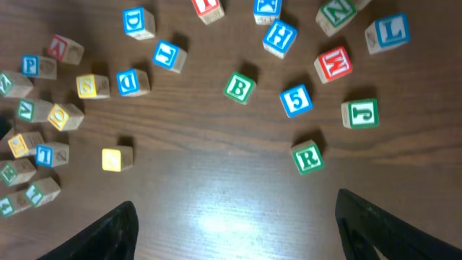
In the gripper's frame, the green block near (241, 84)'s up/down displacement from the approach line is 0.2 cm up.
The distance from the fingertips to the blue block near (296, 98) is 20.8 cm.
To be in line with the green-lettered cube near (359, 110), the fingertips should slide 14.6 cm right.
